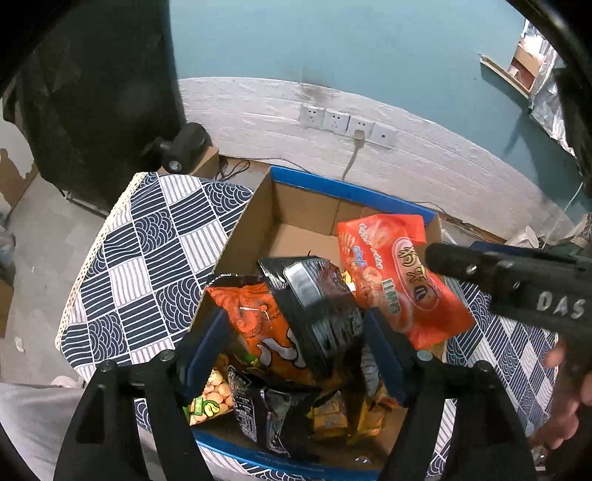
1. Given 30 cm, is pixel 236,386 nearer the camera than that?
yes
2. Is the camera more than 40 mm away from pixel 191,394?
yes
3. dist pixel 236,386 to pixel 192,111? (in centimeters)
around 98.5 cm
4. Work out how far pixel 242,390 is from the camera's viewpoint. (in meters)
around 0.148 m
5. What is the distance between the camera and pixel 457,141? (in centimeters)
around 57.9 cm
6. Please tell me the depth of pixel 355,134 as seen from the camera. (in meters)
around 0.711 m
